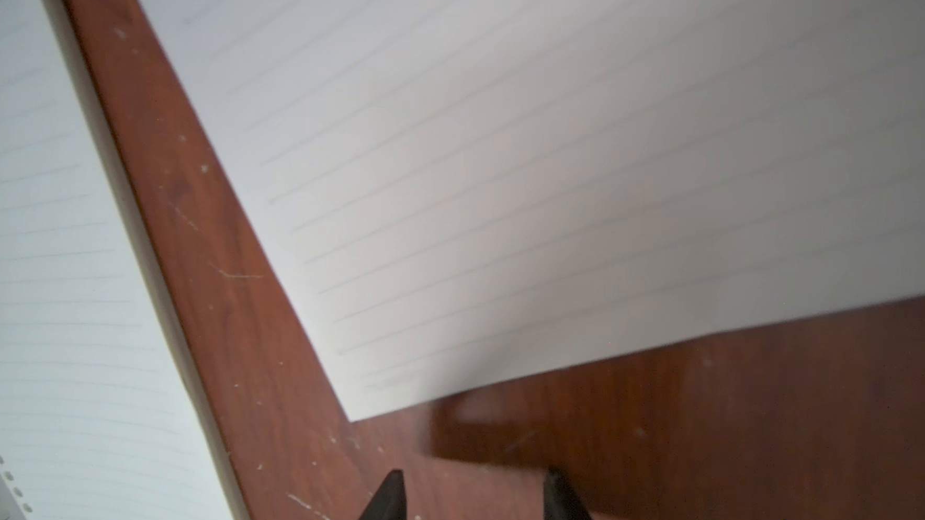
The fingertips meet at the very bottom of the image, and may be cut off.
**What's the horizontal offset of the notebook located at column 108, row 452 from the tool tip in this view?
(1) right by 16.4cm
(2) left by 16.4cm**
(2)

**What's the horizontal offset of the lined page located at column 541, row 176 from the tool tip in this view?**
right by 1.1cm

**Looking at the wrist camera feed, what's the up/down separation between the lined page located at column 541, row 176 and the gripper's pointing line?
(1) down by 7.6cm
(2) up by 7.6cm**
(2)

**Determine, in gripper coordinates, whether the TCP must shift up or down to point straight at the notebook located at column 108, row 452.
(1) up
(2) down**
(2)

